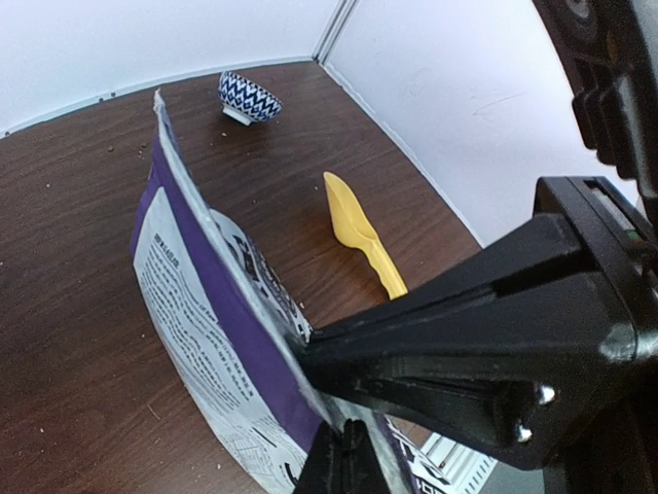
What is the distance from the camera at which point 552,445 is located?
6.6 cm

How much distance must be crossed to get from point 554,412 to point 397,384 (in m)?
0.044

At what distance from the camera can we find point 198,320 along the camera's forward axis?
0.128 m

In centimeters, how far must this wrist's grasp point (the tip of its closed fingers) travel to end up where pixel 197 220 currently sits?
7.7

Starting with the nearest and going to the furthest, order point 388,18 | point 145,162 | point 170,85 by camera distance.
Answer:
point 145,162, point 170,85, point 388,18

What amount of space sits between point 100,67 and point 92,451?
1.786ft

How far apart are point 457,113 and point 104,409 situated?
73.7 centimetres

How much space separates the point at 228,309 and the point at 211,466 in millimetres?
294

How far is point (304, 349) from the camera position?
9.6 cm

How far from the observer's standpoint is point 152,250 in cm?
13.2

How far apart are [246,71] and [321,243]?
40.7cm

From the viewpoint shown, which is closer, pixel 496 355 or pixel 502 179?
pixel 496 355

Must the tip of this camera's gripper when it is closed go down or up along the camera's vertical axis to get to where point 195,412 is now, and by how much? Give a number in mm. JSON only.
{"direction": "down", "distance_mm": 110}

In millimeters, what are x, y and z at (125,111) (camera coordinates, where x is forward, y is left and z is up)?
(449, 339, 233)

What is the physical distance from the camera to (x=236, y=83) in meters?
0.450

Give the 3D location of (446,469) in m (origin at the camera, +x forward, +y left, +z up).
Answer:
(0.399, -0.150, -0.291)

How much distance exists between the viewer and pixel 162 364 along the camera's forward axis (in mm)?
328

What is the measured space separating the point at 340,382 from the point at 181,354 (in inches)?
3.91

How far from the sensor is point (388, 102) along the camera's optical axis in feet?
2.343

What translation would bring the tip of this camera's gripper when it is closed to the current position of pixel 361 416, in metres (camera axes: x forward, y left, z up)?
(0.006, -0.006, 0.004)

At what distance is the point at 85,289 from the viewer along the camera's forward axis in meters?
0.322

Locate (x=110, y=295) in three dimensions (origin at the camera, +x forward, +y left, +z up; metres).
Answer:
(0.333, 0.257, -0.043)

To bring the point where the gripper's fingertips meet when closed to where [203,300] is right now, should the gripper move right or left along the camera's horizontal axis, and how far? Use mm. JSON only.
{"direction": "left", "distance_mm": 50}

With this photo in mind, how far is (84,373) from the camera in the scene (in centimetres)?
28.4

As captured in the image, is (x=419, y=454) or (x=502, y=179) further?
(x=502, y=179)

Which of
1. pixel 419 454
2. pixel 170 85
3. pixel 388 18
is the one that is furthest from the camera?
pixel 388 18
